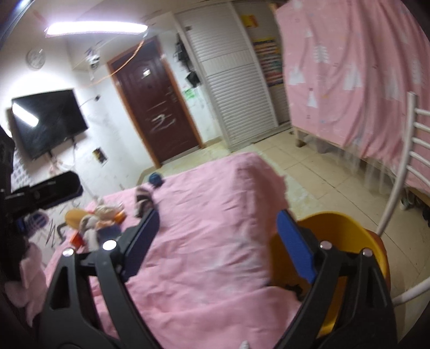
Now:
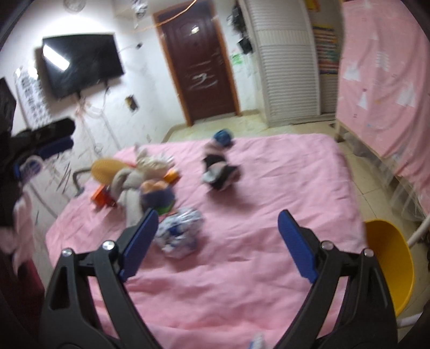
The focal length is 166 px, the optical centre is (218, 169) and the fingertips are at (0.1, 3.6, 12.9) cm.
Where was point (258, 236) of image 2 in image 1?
[161, 247]
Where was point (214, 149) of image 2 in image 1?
[142, 191]
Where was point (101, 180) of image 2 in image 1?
[74, 227]
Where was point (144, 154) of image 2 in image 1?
[102, 203]
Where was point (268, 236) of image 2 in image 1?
[167, 247]
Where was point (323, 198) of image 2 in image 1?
[215, 212]
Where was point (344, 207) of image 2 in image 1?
[230, 216]
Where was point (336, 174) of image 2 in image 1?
[231, 188]
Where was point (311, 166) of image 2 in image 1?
[213, 187]
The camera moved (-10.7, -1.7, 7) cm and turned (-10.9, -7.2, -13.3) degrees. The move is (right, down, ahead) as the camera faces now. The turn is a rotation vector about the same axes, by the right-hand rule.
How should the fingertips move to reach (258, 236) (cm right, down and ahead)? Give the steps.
In image 1: (161, 247)
Lens distortion: too large to triangulate
Estimated depth ≈ 15.1 cm
Right of the camera ≈ 4.0 cm
Down from the camera ≈ 6.6 cm
Offset = (right, down, depth) − fingertips = (4.0, 6.6, 15.1) − (0.1, 3.6, 12.9) = (3.9, 3.0, 2.2) cm
Would closing now pinch that exact spot? no
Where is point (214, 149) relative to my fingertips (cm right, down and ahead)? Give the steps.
In image 1: (142, 191)
Lens distortion: too large to triangulate
Estimated depth ≈ 24.8 cm
Right of the camera = (x − centre x) × depth ÷ focal length = (214 − 218) × 24.8 ÷ 166 = -0.6 cm
Down from the camera = (y − centre y) × depth ÷ focal length = (149 − 169) × 24.8 ÷ 166 = -3.0 cm
Offset = (right, down, depth) − fingertips = (-0.6, -3.0, 24.8) − (0.1, 3.6, 12.9) = (-0.7, -6.6, 11.9) cm
Would closing now pinch that exact spot? no
